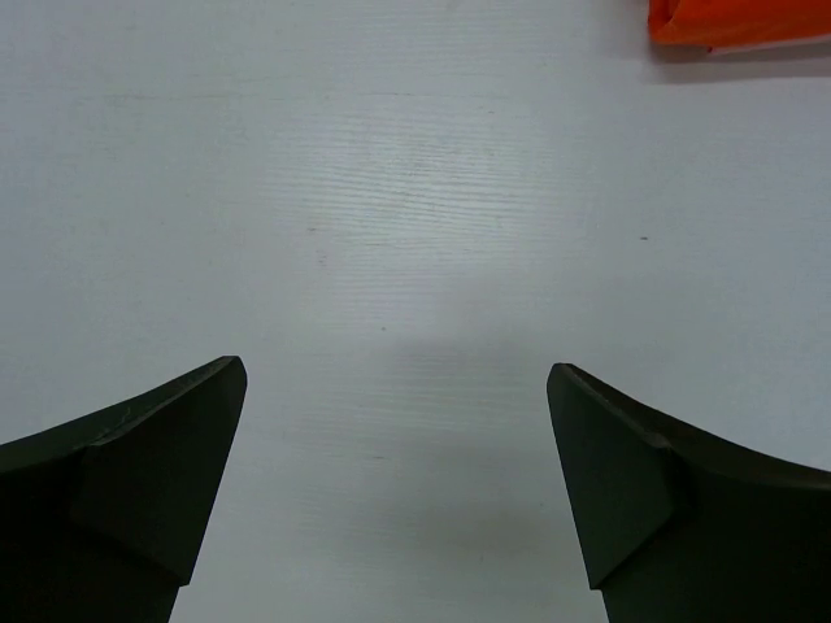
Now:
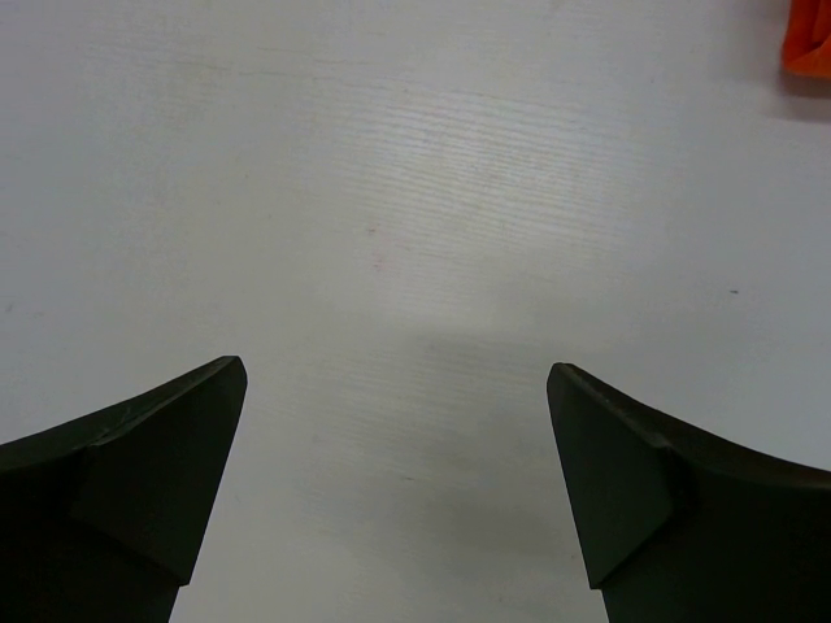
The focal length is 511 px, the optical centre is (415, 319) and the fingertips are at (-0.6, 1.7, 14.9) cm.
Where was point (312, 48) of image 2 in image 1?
[234, 70]
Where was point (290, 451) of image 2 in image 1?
[264, 456]
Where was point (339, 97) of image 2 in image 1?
[265, 111]
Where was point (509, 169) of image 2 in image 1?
[430, 156]
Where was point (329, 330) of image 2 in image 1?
[285, 332]
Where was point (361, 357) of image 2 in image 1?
[320, 356]
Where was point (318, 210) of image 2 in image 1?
[260, 217]
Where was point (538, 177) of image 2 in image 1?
[457, 160]
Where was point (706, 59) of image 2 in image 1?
[587, 39]
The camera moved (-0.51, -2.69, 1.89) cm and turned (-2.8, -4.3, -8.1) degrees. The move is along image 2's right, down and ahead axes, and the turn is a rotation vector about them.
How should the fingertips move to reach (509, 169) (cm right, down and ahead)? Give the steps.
In image 1: (430, 156)
Lens distortion: small
Corrected for the turn = (430, 156) rotated by (2.8, 4.3, 8.1) degrees = (494, 133)
Shift in y = 133 - 169 = -36 px
Pixels from centre = 133 - 319 = -186 px
Depth = (focal length * move down - pixels from centre * move ahead) / shift = (511 * (-2.69) - (-186) * 1.89) / (-36) = (-1374.59 - (-351.54)) / (-36) = -1023.05 / (-36) = 28.4 cm
Right of the camera = (x - centre x) * depth / focal length = (509 - 415) * 28.4 / 511 = 5.2 cm
Down from the camera = (y - centre y) * depth / focal length = (169 - 319) * 28.4 / 511 = -8.3 cm
Offset = (right, down, depth) - fingertips = (5.2, -8.3, 28.4) - (-0.6, 1.7, 14.9) = (5.8, -10.0, 13.5) cm
Would closing now pinch that exact spot? no
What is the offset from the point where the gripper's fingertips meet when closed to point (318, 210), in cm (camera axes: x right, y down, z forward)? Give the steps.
In image 1: (260, 217)
Lens distortion: small
Corrected for the turn = (260, 217) rotated by (2.8, 4.3, 8.1) degrees = (317, 175)
Shift in y = 175 - 210 = -35 px
Pixels from centre = 175 - 319 = -144 px
Depth = (focal length * move down - pixels from centre * move ahead) / shift = (511 * (-2.69) - (-144) * 1.89) / (-35) = (-1374.59 - (-272.16)) / (-35) = -1102.43 / (-35) = 31.5 cm
Right of the camera = (x - centre x) * depth / focal length = (318 - 415) * 31.5 / 511 = -6.0 cm
Down from the camera = (y - centre y) * depth / focal length = (210 - 319) * 31.5 / 511 = -6.7 cm
Offset = (right, down, depth) - fingertips = (-6.0, -6.7, 31.5) - (-0.6, 1.7, 14.9) = (-5.4, -8.4, 16.6) cm
Would closing now pinch that exact spot? no
